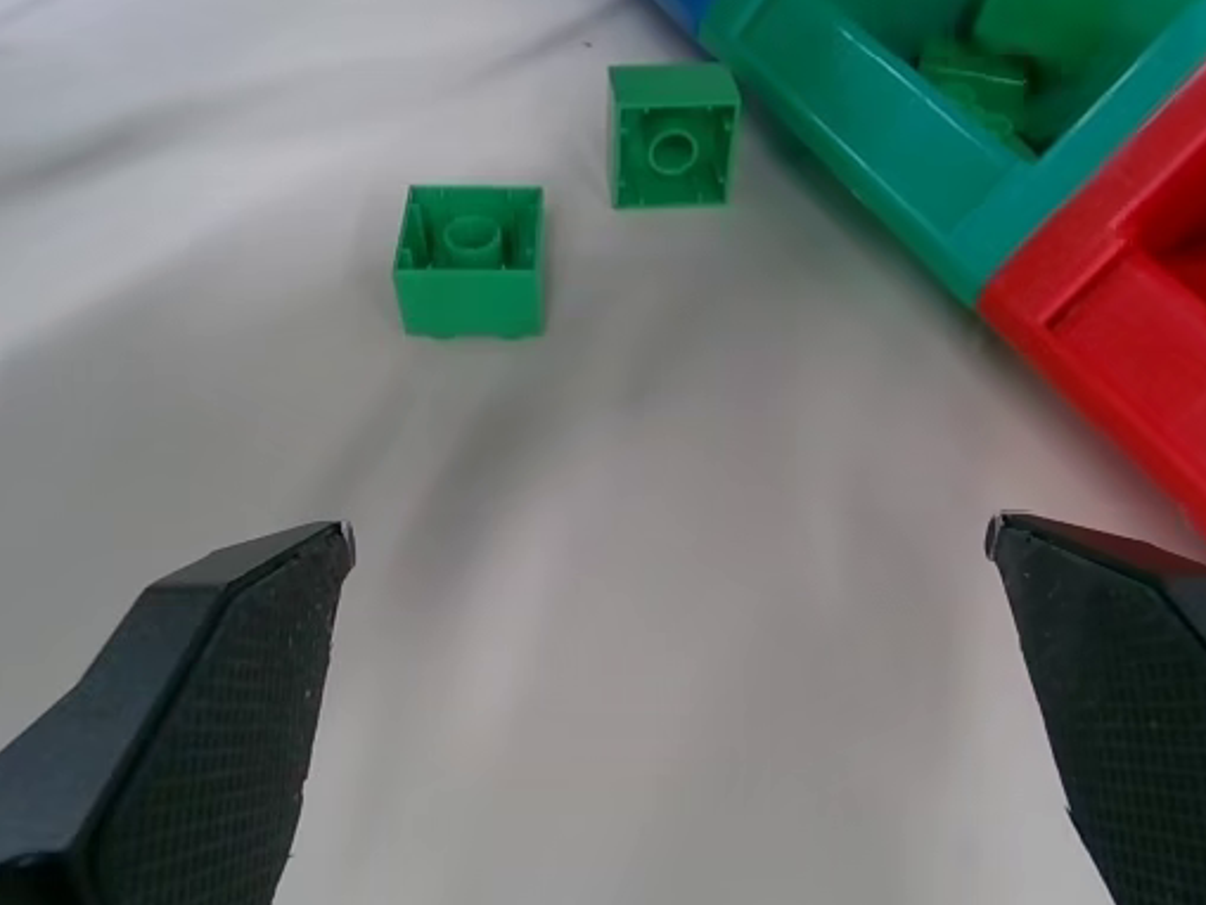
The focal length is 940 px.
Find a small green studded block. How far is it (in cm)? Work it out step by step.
Position in the image: (674, 107)
Opposite edges: (675, 65), (675, 204)
Apparent size = 204 - 65 = 139 px
True size ≈ 3.7 cm
Distance = focal length × true size / apparent size = 940 × 3.7 / 139 = 25.0 cm
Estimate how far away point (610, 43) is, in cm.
32.4
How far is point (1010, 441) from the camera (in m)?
0.218
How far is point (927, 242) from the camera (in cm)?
22.5
